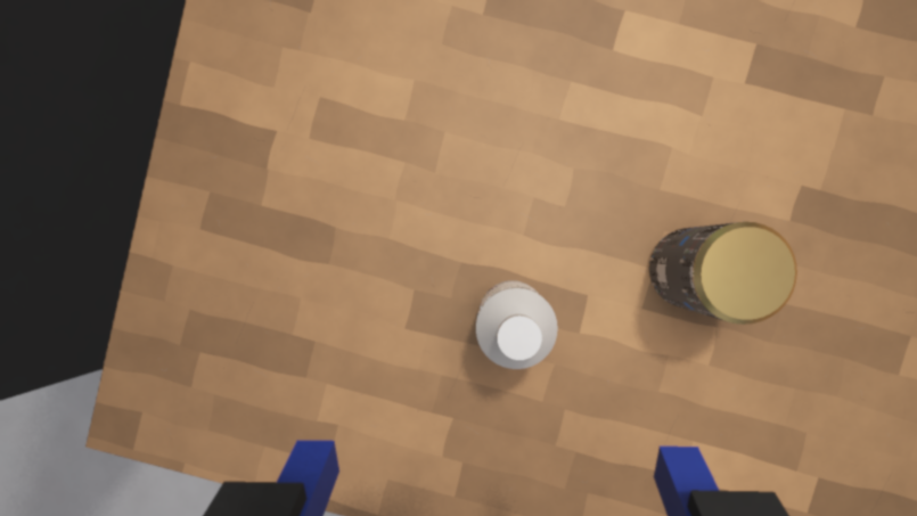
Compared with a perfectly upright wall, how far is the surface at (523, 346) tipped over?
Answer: 90 degrees
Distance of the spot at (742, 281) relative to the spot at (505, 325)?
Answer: 17cm
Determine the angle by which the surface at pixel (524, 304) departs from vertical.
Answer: 35 degrees
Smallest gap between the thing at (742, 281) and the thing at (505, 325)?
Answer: 10cm
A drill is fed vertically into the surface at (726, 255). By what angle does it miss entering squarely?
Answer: 0 degrees
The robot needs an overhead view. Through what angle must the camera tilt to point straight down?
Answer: 4 degrees
